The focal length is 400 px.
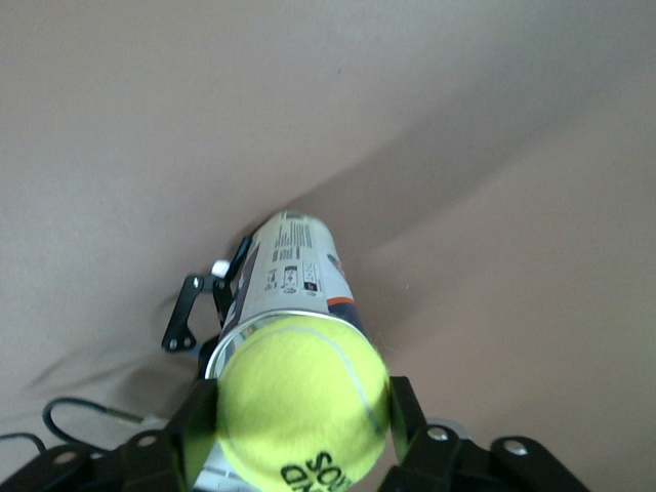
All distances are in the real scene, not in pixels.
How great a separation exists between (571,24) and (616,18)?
36 mm

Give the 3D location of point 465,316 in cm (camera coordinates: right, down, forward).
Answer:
(13.9, 7.1, 40.7)

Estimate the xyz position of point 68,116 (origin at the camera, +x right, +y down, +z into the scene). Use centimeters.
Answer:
(-21.0, -10.5, 31.4)

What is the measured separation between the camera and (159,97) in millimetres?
314

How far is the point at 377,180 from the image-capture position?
1.151 feet

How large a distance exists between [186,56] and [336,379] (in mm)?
283

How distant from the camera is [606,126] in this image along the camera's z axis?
1.136 ft

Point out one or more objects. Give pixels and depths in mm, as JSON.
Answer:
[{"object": "tennis ball", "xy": [302, 405], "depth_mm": 127}]

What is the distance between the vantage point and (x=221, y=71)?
311 mm

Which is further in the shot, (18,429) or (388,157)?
(18,429)

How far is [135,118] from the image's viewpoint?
1.045ft

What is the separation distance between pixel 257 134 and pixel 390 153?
0.372ft

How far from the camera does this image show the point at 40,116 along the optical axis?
0.312 meters

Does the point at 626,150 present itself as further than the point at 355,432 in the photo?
Yes

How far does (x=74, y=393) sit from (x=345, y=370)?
398 millimetres

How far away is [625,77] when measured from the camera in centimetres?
33.2

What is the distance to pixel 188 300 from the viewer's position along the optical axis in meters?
0.330

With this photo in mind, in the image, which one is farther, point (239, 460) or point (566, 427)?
point (566, 427)
